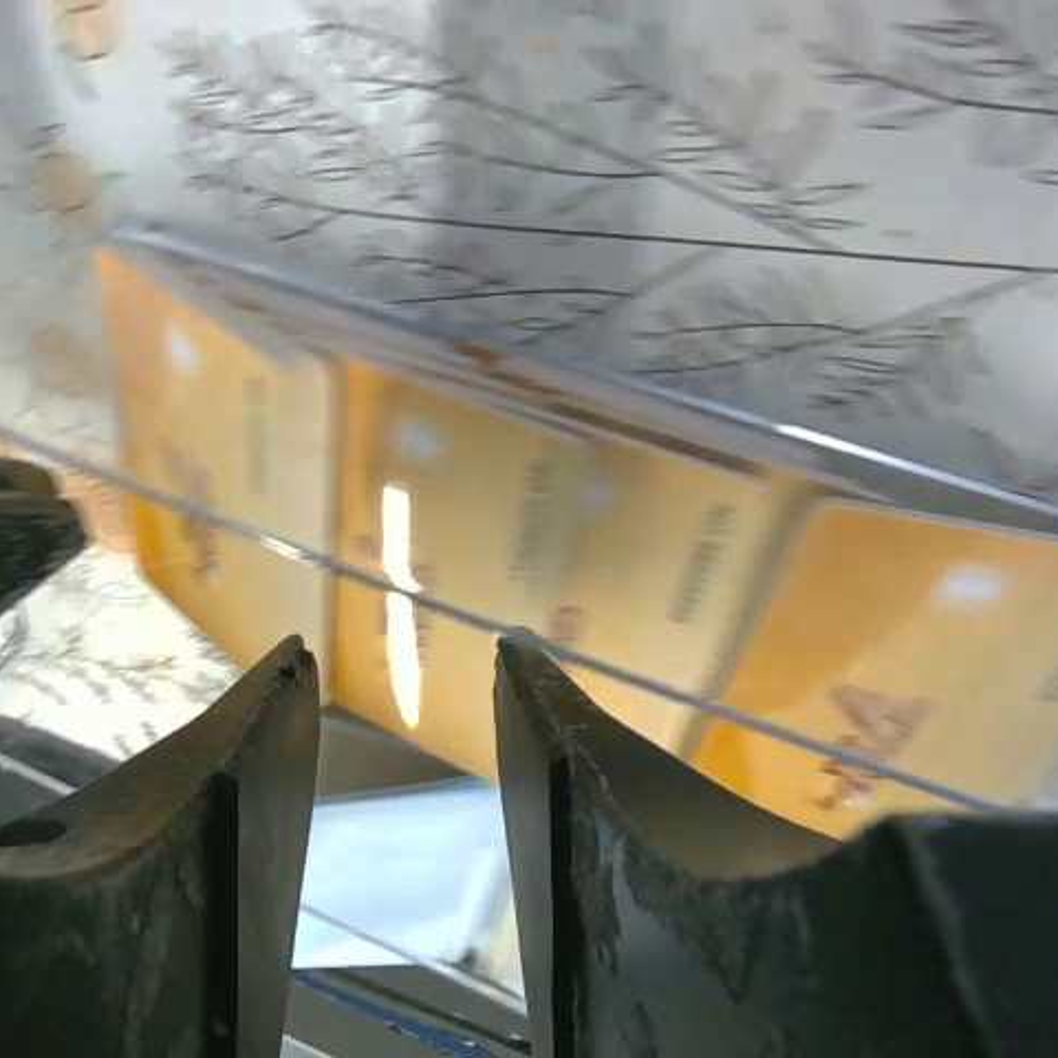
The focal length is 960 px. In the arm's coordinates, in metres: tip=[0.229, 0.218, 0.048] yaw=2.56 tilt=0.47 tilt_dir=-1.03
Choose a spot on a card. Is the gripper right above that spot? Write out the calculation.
Card: pixel (948, 629)
Spot straight below the gripper: (461, 570)
Error right in the image ≈ 0.076 m
Error up in the image ≈ 0.006 m (as if seen from straight overhead; perspective puts the point's pixel below the landing spot)
Image right, in the arm's axes = (cos(yaw), sin(yaw)) = (cos(2.56), sin(2.56)) = (-0.836, 0.549)
Image up, in the arm's axes = (-sin(yaw), cos(yaw)) = (-0.549, -0.836)
Move = error right × image right + error up × image up = 0.076 × (-0.836, 0.549) + 0.006 × (-0.549, -0.836) = (-0.067, 0.037) m
Target = tip + move = (0.229, 0.218) + (-0.067, 0.037) = (0.162, 0.255) m
Length of the move = √((-0.067)² + 0.037²) = 0.077 m
Lined up (within 0.02 m)? 0.077 ≥ 0.02, so no
